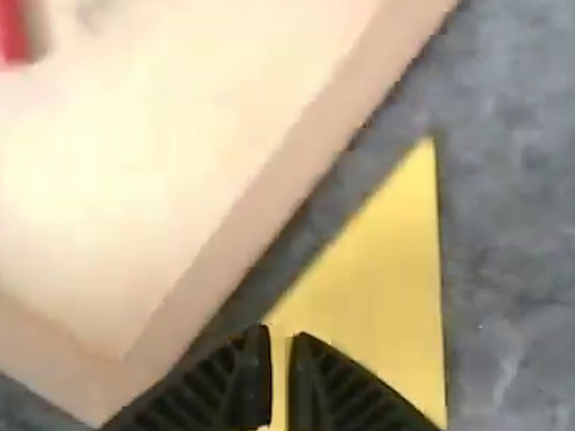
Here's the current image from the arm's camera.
the yellow triangle located at (384,280) depth estimate - 0.144 metres
pixel (474,395) depth - 0.150 metres
pixel (559,212) to the yellow triangle located at (384,280) straight line - 0.040 metres
pixel (45,74) observed depth - 0.137 metres
